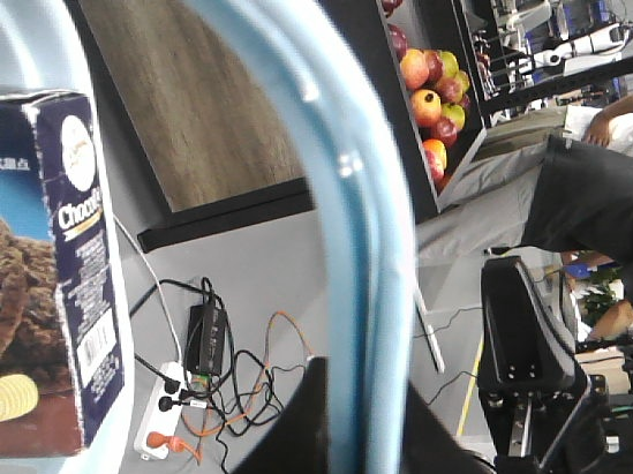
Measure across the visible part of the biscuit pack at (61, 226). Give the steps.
True size ~ 12.1 cm
Opposite edges: (61, 91), (61, 454)
Size in pixels = 454 - 91 = 363 px
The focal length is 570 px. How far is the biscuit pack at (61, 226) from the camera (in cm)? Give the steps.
Depth = focal length * true size / size in pixels = 570 * 12.1 / 363 = 19.0 cm
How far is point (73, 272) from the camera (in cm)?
19.1
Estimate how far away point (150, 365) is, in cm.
127.6
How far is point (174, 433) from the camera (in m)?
1.305
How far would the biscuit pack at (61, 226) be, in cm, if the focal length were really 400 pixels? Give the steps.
Depth = focal length * true size / size in pixels = 400 * 12.1 / 363 = 13.3 cm
